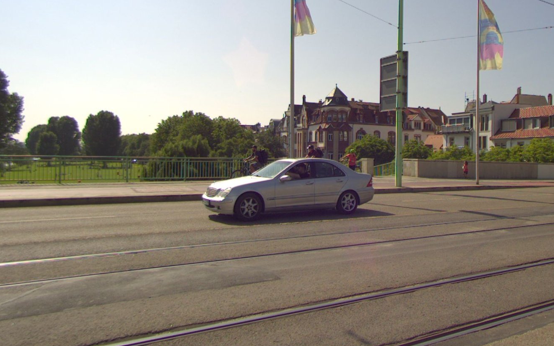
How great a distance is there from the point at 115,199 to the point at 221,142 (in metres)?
55.3

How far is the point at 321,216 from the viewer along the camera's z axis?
8967 millimetres

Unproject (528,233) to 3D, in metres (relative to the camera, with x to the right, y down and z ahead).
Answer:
(4.53, 1.05, 7.11)

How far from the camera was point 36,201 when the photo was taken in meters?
12.6

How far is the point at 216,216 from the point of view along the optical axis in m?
9.48

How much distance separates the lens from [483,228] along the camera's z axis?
7581 mm

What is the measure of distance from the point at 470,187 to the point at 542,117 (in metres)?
40.0

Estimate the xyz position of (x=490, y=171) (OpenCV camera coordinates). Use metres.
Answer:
(14.81, -0.09, 27.47)

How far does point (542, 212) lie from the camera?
10.2m

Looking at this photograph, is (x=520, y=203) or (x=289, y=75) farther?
(x=289, y=75)

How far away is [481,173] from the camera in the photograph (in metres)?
27.2

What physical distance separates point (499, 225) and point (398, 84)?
11815 mm

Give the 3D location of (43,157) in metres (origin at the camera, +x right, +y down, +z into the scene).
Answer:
(-9.11, -0.61, 17.26)

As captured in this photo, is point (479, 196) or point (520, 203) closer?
point (520, 203)

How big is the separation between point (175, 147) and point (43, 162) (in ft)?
77.2

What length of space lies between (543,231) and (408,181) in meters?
12.4

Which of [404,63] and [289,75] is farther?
[404,63]

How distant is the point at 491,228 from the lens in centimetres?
773

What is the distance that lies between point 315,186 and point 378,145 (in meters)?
56.3

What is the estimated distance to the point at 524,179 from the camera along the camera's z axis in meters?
24.0

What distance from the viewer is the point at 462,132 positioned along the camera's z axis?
61.1m

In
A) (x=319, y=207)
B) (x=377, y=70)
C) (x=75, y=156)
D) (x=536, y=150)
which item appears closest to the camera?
(x=319, y=207)

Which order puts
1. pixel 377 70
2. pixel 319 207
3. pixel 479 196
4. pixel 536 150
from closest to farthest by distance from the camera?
1. pixel 319 207
2. pixel 479 196
3. pixel 377 70
4. pixel 536 150
